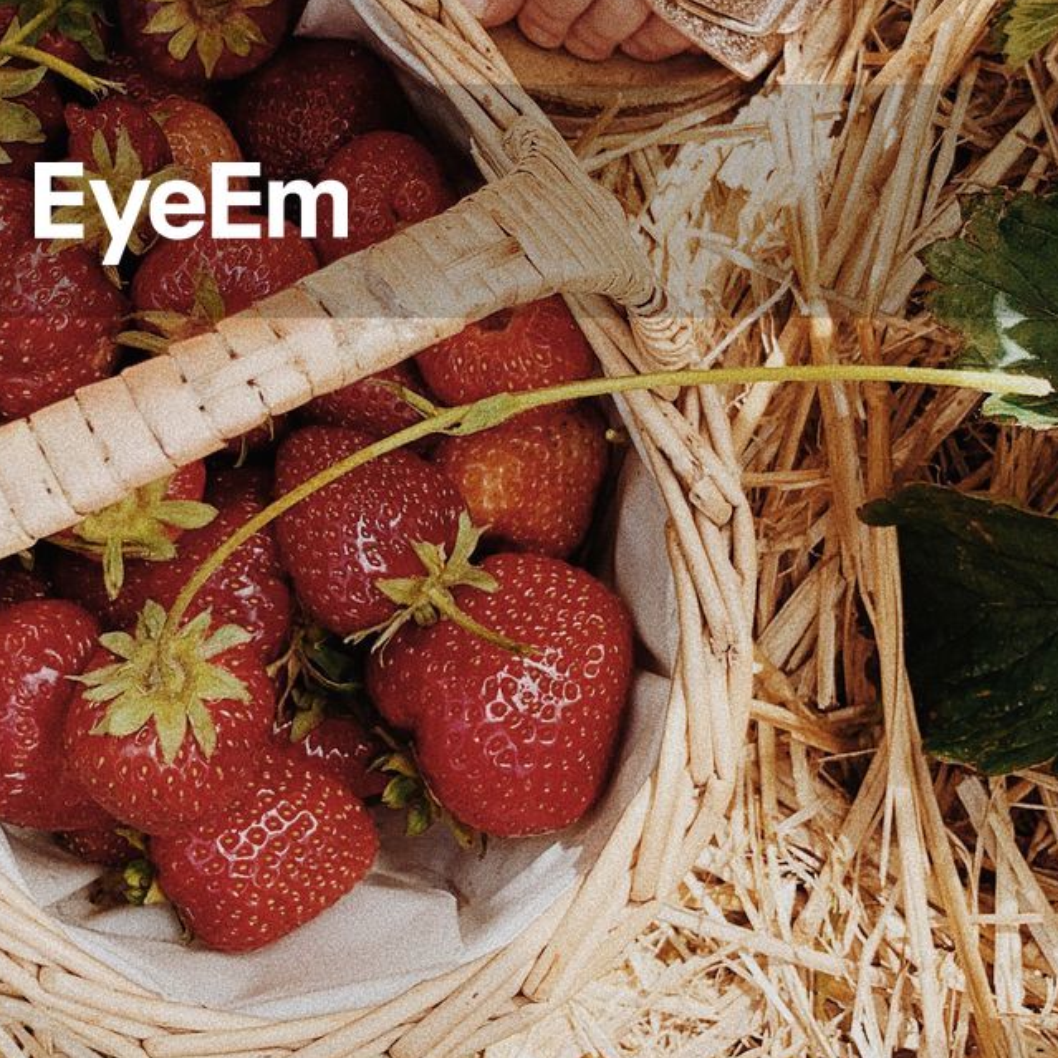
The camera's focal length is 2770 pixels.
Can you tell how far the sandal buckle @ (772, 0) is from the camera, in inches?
19.2
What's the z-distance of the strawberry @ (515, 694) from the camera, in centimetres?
42.6
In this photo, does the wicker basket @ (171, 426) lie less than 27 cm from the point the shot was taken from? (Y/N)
N.
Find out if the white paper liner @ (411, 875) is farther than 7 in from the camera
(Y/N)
Y.
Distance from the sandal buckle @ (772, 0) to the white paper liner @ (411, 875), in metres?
0.163
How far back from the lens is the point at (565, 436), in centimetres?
44.9
